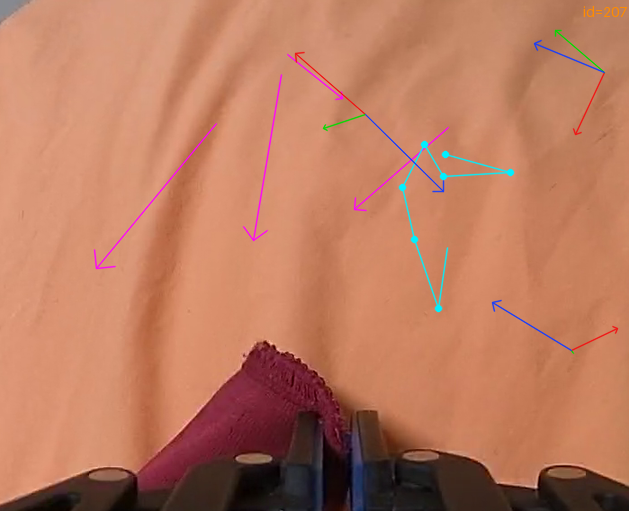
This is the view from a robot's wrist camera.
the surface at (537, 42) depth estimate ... 0.275m
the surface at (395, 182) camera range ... 0.250m
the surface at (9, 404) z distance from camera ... 0.286m
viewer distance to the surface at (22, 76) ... 0.460m
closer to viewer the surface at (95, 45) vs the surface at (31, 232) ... the surface at (31, 232)
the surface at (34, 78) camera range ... 0.449m
